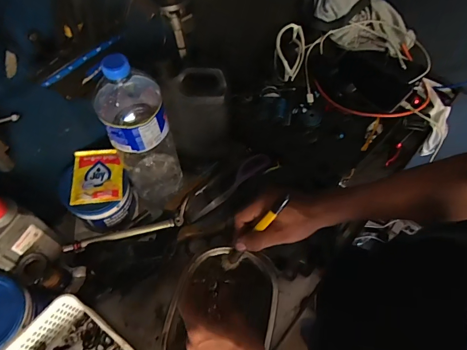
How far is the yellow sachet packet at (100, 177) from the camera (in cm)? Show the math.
Opposite edges: (96, 150), (96, 203)
True span across the line of sight ≈ 8.7 cm
Span in the image = 203 − 150 = 53 px
Focal length ≈ 360 px
Distance = focal length × true span ÷ span in the image = 360 × 8.7 ÷ 53 = 59.1 cm
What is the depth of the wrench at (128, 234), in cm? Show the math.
Opposite edges: (62, 250), (180, 220)
True span across the line of sight ≈ 20.8 cm
Span in the image = √((180 − 62)² + (250 − 220)²) = 122 px
Distance = focal length × true span ÷ span in the image = 360 × 20.8 ÷ 122 = 61.4 cm
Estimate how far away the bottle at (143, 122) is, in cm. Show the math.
Opposite edges: (105, 56), (174, 194)
True span across the line of sight ≈ 23.6 cm
Span in the image = √((174 − 105)² + (194 − 56)²) = 154 px
Distance = focal length × true span ÷ span in the image = 360 × 23.6 ÷ 154 = 55.2 cm
